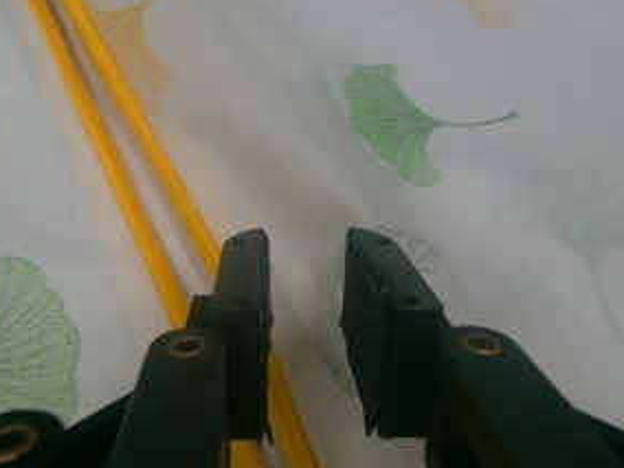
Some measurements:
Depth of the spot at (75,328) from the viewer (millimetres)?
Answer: About 126 millimetres.
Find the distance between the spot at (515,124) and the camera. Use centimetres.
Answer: About 17.9 centimetres.
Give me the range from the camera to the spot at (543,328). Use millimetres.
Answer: About 146 millimetres.
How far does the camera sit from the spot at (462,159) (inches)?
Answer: About 6.6 inches.
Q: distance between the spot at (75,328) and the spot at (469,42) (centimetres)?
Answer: About 17.9 centimetres.
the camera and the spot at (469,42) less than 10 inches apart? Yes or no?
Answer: Yes.
